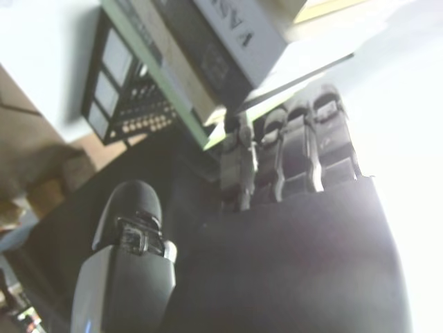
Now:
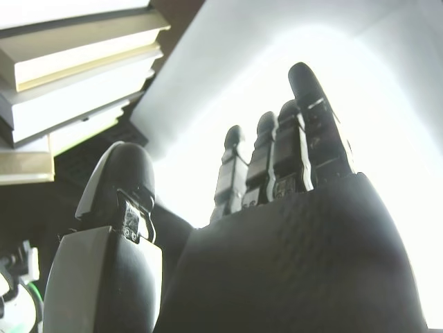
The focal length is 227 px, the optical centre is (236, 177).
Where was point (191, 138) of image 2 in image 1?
[350, 114]
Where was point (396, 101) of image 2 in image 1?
out of view
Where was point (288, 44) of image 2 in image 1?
out of view
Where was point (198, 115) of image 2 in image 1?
[371, 85]
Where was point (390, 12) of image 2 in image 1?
out of view
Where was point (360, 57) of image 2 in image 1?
out of view
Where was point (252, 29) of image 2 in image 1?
out of view
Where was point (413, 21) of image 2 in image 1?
out of view
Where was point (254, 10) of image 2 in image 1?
out of view
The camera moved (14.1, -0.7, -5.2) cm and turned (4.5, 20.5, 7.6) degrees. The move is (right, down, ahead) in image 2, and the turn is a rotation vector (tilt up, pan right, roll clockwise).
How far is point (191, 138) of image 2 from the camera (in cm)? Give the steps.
Match in image 1: (350, 114)
Lens distortion: small
With the camera's turn undone = (350, 114) rotated by (-4.5, -20.5, -7.6) degrees = (253, 130)
Disparity in x = 253 - 191 = 62 px
Pixels from centre = 253 - 236 = 17 px
Depth = (focal length * move right - pixels from centre * move ahead) / disparity = (227 * 14.1 - 17 * (-5.2)) / 62 = (3200.7 - (-88.4)) / 62 = 3289.1 / 62 = 53.0 cm
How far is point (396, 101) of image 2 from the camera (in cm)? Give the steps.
Match in image 1: out of view, so can't triangulate
Estimated depth ~ 34.4 cm
